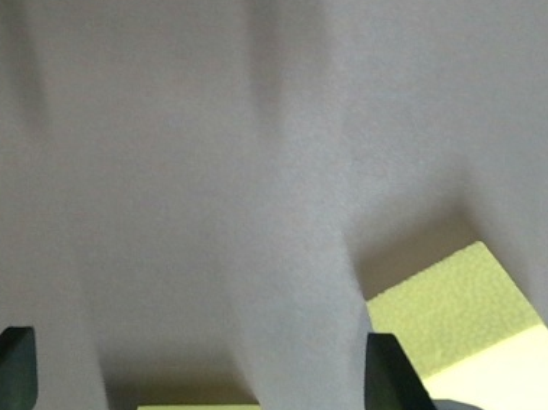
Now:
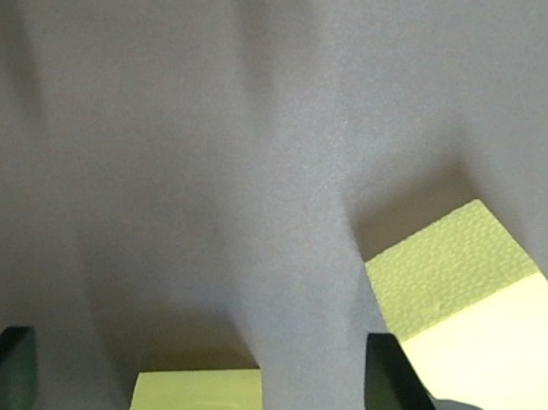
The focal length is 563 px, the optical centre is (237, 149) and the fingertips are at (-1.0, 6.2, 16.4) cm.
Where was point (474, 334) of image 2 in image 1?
[475, 383]
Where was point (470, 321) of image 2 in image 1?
[472, 370]
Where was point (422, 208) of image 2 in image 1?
[425, 249]
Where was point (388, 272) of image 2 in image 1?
[389, 313]
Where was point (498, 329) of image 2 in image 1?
[499, 379]
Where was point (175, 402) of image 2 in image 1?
out of view
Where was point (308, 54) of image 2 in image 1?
[315, 89]
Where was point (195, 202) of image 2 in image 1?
[197, 238]
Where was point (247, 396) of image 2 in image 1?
out of view
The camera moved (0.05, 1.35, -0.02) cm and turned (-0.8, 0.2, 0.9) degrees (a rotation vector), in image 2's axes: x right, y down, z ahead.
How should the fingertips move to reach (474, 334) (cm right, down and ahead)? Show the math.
Match in image 1: (475, 383)
Lens distortion: small
Without the rotation = (475, 383) rotated by (0.8, -0.2, -0.9) degrees = (475, 370)
Shift in y = 370 − 334 = 36 px
Pixels from centre = 370 − 149 = 221 px
Depth = (focal length × move down − pixels from centre × move ahead) / shift = (563 × 1.35 − 221 × (-0.02)) / 36 = (760.05 − (-4.42)) / 36 = 764.47 / 36 = 21.2 cm
Right of the camera ≈ 9.0 cm
Down from the camera ≈ 7.1 cm
From the fingertips = (right, down, depth) − fingertips = (9.0, 7.1, 21.2) − (-1.0, 6.2, 16.4) = (10.0, 0.9, 4.8) cm
Would closing now pinch that exact spot? no
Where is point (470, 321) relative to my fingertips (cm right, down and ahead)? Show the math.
Match in image 1: (472, 370)
Lens distortion: small
Without the rotation = (472, 370) rotated by (0.8, -0.2, -0.9) degrees = (472, 357)
Shift in y = 357 − 321 = 36 px
Pixels from centre = 357 − 149 = 208 px
Depth = (focal length × move down − pixels from centre × move ahead) / shift = (563 × 1.35 − 208 × (-0.02)) / 36 = (760.05 − (-4.16)) / 36 = 764.21 / 36 = 21.2 cm
Right of the camera = (x − centre x) × depth / focal length = (470 − 237) × 21.2 / 563 = 8.8 cm
Down from the camera = (y − centre y) × depth / focal length = (321 − 149) × 21.2 / 563 = 6.5 cm
From the fingertips = (right, down, depth) − fingertips = (8.8, 6.5, 21.2) − (-1.0, 6.2, 16.4) = (9.8, 0.3, 4.8) cm
Would closing now pinch that exact spot? no
